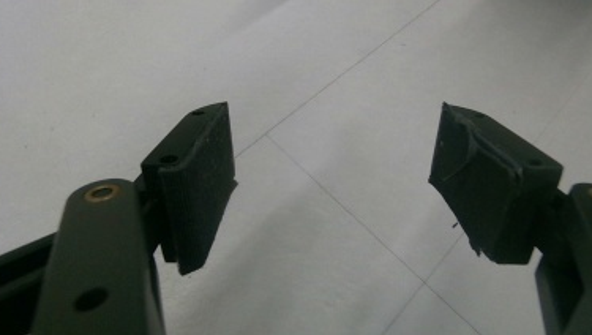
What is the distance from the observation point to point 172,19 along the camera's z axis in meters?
0.20

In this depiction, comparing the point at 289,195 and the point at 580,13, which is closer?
the point at 289,195

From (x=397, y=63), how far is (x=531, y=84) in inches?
2.81

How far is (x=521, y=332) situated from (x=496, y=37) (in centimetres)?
15.4

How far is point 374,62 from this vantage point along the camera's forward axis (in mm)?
181

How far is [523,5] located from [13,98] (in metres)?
0.28

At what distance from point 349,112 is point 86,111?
0.13 m

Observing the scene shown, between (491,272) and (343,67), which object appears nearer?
(491,272)

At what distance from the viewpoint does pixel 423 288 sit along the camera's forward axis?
130 mm

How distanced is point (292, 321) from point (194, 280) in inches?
1.57

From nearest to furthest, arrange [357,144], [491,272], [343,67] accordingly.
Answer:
[491,272] < [357,144] < [343,67]

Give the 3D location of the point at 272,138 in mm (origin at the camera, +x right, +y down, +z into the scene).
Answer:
(-11, -14, 160)

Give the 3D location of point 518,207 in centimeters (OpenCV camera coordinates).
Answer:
(5.0, 0.9, 7.4)

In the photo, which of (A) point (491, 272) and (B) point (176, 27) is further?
(B) point (176, 27)

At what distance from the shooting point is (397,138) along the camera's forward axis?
160mm

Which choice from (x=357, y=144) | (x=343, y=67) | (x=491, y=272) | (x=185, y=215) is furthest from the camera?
(x=343, y=67)

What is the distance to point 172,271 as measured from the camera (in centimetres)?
13.3

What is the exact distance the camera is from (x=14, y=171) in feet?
0.50

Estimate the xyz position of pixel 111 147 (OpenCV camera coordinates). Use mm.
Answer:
(-83, -9, 158)

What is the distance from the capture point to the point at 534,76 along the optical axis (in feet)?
0.58

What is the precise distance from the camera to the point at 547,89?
17.2cm

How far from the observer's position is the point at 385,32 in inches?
7.51
